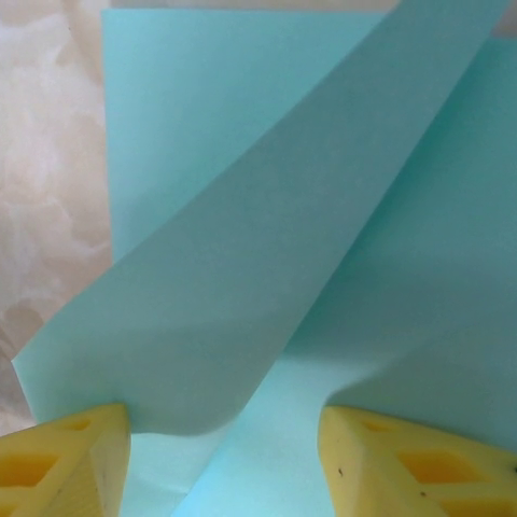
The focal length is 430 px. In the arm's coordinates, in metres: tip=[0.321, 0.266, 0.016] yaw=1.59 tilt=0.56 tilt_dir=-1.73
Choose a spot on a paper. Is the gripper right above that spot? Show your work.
Paper: at (177, 334)
Where the gripper would land: (232, 419)
Offset right in the picture ≈ -0.010 m
Offset up in the picture ≈ 0.022 m
Picture right, in the arm's axes = (cos(yaw), sin(yaw)) = (cos(1.59), sin(1.59)) = (-0.019, 1.000)
Picture up, in the arm's axes = (-sin(yaw), cos(yaw)) = (-1.000, -0.019)
Move = offset right · picture right + offset up · picture up = -0.010 · (-0.019, 1.000) + 0.022 · (-1.000, -0.019) = (-0.022, -0.010) m
Goal = tip + move = (0.321, 0.266) + (-0.022, -0.010) = (0.299, 0.256) m
Length of the move = √((-0.022)² + (-0.010)²) = 0.024 m
Lined up (within 0.02 m)? 0.024 ≥ 0.02, so no
